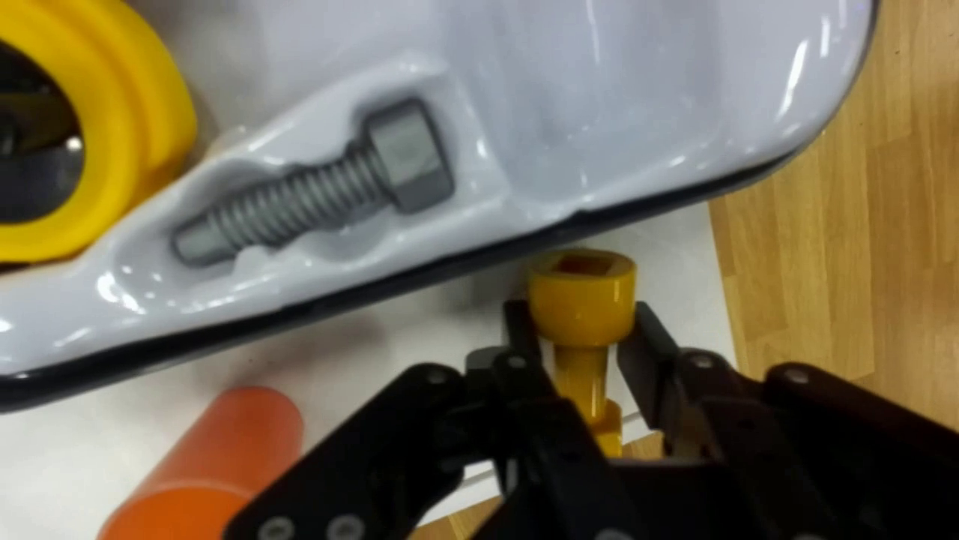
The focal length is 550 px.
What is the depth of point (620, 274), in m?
0.148
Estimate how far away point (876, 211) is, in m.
0.314
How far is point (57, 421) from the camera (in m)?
0.160
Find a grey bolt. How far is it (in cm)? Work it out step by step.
Pixel: (321, 187)
Endpoints: (174, 252), (441, 143)
Span in the image = sqrt((441 - 174)**2 + (252 - 143)**2) = 288 px
Actual span ~ 5.4 cm
Depth = focal length * actual span / span in the image = 550 * 5.4 / 288 = 10.3 cm
